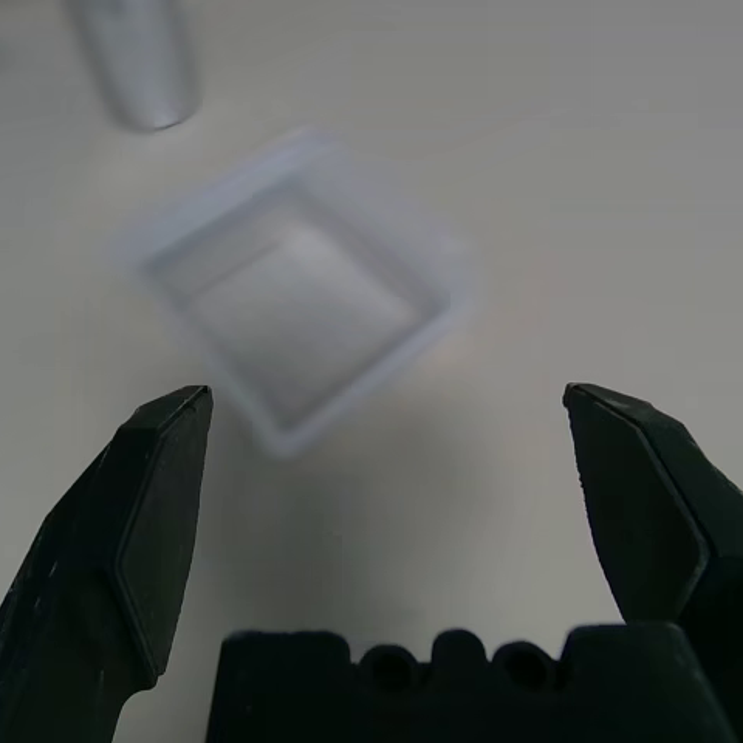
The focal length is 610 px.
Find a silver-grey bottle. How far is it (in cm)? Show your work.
Position in the image: (136, 45)
Edges: (93, 71), (188, 42)
Span in pixels = √((188 - 93)² + (71 - 42)²) = 99 px
True span ≈ 5.2 cm
Depth = focal length × true span / span in pixels = 610 × 5.2 / 99 = 32.0 cm
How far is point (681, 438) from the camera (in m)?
0.095
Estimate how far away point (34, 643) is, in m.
0.067
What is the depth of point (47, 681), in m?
0.067
